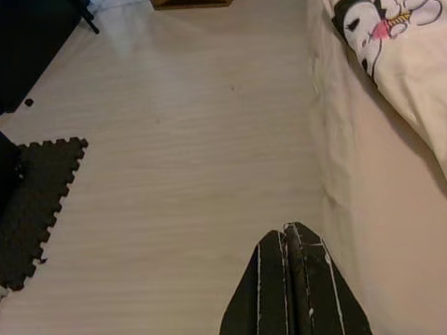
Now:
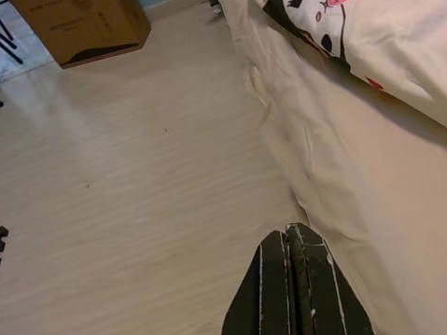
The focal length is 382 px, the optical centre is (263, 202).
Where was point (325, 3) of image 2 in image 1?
[371, 34]
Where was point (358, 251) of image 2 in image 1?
[342, 215]
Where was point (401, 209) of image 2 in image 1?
[377, 194]
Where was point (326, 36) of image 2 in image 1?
[365, 60]
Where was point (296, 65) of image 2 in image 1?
[342, 71]
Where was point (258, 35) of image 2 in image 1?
[322, 37]
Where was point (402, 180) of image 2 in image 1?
[386, 175]
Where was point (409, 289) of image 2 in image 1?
[363, 244]
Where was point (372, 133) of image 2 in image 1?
[378, 138]
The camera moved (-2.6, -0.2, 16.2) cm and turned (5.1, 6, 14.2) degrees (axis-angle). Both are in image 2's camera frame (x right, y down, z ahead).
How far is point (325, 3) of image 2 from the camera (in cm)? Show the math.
Same point in image 1: (371, 34)
Lens distortion: small
With the camera's turn undone = (371, 34) rotated by (-5.1, -6, -14.2) degrees = (289, 60)
Shift in y = 60 − 3 = 57 px
Pixels from centre = 60 − 202 = -142 px
Depth = (focal length × move down − pixels from centre × move ahead) ÷ shift = (382 × (-0.2) − (-142) × 16.2) ÷ 57 = (-76.4 − (-2300.4)) ÷ 57 = 2224 ÷ 57 = 39.0 cm
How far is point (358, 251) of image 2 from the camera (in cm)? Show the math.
Same point in image 1: (342, 215)
Lens distortion: small
With the camera's turn undone = (342, 215) rotated by (-5.1, -6, -14.2) degrees = (307, 234)
Shift in x = 307 − 358 = -51 px
Pixels from centre = 307 − 263 = 44 px
Depth = (focal length × move right − pixels from centre × move ahead) ÷ shift = (382 × (-2.6) − 44 × 16.2) ÷ (-51) = (-993.2 − 712.8) ÷ (-51) = -1706 ÷ (-51) = 33.5 cm
